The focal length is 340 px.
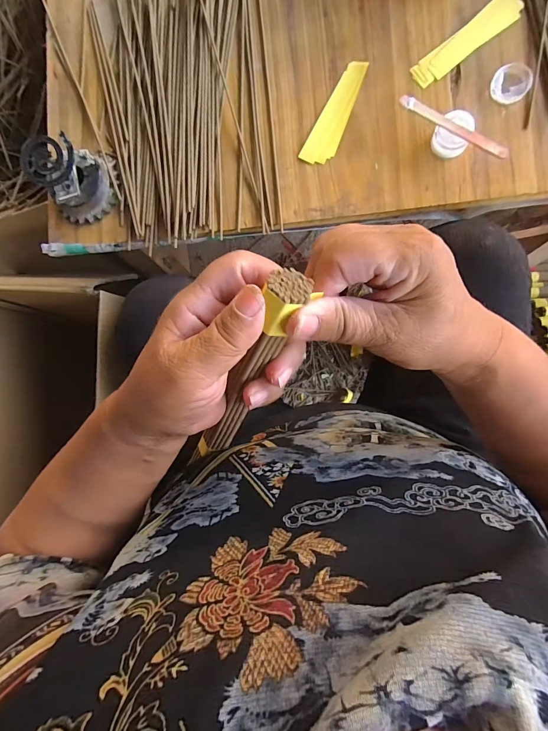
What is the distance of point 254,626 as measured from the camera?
0.427ft

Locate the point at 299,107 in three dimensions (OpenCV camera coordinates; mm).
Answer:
(30, -301, 394)

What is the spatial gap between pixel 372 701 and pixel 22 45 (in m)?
0.874

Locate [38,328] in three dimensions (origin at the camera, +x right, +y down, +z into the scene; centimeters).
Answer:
(-43.9, -7.0, 62.7)

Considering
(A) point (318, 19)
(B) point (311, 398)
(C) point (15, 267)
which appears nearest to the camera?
(A) point (318, 19)

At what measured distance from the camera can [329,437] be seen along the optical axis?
0.826 feet

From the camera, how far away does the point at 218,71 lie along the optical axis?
397 millimetres

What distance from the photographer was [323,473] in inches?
8.37

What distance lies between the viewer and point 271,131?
0.395 meters

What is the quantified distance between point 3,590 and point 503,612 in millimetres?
250

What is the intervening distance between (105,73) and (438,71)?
1.305ft

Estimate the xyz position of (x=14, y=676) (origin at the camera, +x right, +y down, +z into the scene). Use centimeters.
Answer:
(-11.1, 13.3, 14.4)

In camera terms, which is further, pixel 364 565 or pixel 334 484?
pixel 334 484

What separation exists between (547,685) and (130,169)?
1.711 ft

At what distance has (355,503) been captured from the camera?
7.21 inches

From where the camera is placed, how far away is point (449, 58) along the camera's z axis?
0.368 meters

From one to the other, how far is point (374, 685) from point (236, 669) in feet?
0.156

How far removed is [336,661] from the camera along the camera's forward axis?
12.3cm

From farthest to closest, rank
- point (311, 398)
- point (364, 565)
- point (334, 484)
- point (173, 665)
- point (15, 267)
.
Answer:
point (311, 398) → point (15, 267) → point (334, 484) → point (364, 565) → point (173, 665)

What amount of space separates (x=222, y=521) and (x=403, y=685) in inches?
4.33

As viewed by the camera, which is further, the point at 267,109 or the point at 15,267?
the point at 15,267

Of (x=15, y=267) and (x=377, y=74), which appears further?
(x=15, y=267)

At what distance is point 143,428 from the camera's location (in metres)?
0.180
